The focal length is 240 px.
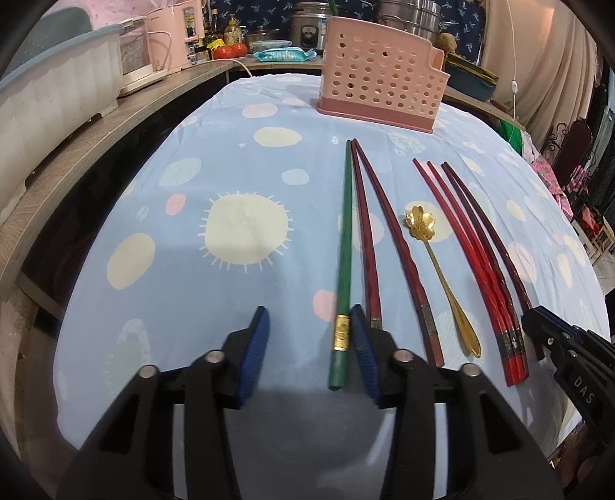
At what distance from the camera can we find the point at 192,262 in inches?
5.59

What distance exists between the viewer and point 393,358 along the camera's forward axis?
76 millimetres

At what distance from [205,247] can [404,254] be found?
5.37 inches

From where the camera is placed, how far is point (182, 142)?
0.237m

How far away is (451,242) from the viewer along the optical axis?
16.7 centimetres

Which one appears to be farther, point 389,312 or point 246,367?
point 389,312

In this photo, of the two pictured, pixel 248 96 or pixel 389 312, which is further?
pixel 248 96

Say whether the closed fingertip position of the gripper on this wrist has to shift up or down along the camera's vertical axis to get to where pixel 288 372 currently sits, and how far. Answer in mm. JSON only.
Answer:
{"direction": "down", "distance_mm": 27}

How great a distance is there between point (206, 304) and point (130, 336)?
5.7cm

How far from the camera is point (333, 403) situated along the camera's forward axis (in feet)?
0.323

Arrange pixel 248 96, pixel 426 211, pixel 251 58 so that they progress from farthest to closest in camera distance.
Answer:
pixel 251 58 → pixel 248 96 → pixel 426 211

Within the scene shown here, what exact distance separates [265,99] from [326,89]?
0.112 metres

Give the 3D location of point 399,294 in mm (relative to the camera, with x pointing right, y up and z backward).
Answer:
(57, -28, -138)

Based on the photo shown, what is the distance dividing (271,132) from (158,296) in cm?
21.2

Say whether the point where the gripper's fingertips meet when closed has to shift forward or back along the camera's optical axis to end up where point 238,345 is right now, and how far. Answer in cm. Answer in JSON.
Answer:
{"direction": "back", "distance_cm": 4.6}

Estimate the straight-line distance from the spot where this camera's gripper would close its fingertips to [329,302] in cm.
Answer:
1.4

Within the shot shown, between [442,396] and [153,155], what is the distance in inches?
13.12

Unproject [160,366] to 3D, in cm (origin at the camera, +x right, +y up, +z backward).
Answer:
(-8.1, -6.5, -10.0)

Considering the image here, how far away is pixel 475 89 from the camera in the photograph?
1.858 ft

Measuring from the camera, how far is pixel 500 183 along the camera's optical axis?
9.31 inches

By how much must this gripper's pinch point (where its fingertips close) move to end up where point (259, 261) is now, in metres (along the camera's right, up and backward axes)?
(-0.030, 0.027, -0.015)

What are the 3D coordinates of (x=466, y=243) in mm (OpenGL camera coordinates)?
(133, 5, -166)

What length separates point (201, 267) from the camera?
0.140 m

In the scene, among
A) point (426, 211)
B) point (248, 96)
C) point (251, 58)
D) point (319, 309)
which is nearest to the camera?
point (319, 309)

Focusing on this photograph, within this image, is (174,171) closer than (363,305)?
No

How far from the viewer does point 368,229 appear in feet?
0.549

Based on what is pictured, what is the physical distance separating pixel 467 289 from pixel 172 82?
0.611 metres
